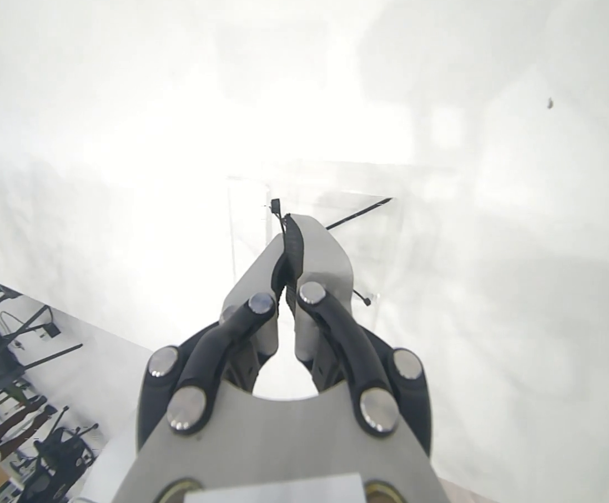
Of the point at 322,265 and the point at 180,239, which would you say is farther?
the point at 180,239

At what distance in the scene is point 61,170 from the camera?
242mm

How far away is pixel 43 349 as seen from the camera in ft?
8.658

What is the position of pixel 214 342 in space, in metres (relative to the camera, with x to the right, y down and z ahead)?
(-0.024, 0.025, 0.068)

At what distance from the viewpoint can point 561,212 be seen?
130 millimetres

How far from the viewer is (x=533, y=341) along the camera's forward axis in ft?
0.527

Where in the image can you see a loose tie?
[361,215]

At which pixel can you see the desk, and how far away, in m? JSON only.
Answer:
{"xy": [100, 68], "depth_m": 0.177}

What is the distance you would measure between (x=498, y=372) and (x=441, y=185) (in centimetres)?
13.1

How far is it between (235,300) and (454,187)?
0.131 m

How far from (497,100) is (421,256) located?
0.087 metres

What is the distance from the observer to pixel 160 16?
148 millimetres

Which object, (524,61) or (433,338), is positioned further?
(433,338)

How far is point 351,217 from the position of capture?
0.163 metres

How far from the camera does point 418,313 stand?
17.8 centimetres

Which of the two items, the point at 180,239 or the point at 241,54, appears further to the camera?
the point at 180,239

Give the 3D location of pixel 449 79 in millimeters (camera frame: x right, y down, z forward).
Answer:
(70, -84, 121)

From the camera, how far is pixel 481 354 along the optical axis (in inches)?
6.90

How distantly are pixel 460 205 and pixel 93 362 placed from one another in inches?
128.57
